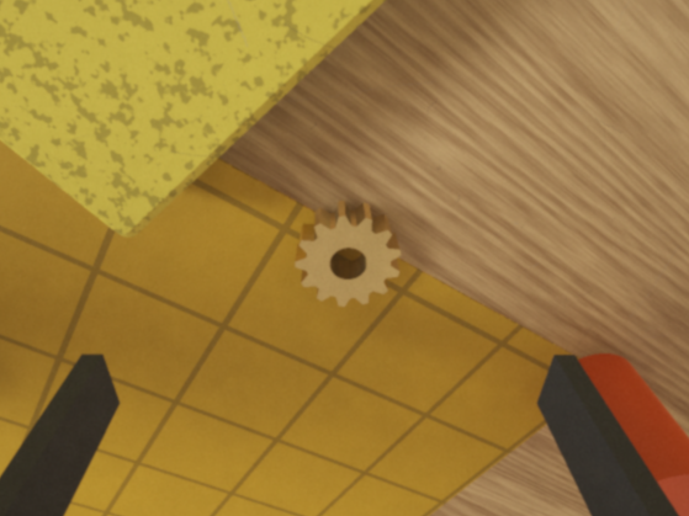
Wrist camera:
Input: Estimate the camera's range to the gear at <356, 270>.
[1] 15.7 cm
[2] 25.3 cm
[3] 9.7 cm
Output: [1] 15.7 cm
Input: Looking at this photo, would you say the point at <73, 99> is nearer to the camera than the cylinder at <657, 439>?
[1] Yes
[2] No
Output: [1] Yes
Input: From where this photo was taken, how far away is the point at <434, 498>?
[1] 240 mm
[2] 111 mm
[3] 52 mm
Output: [1] 240 mm
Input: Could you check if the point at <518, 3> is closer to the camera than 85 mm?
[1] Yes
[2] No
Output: [2] No
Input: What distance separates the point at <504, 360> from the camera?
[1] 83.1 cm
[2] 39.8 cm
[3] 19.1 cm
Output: [3] 19.1 cm
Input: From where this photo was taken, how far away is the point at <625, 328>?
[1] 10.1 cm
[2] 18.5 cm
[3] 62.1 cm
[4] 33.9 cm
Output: [2] 18.5 cm
